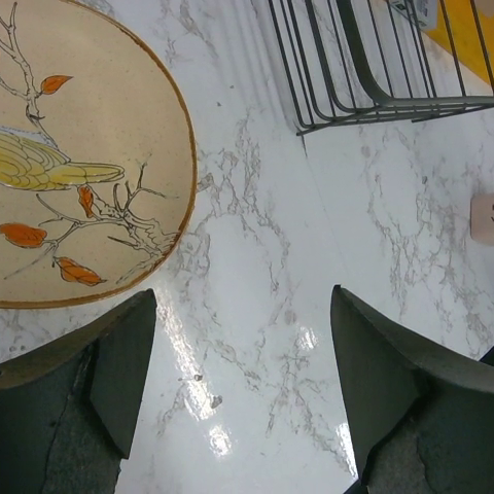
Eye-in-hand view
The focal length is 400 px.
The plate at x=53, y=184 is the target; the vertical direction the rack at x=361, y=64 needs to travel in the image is down.
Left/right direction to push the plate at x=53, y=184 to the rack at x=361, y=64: right.
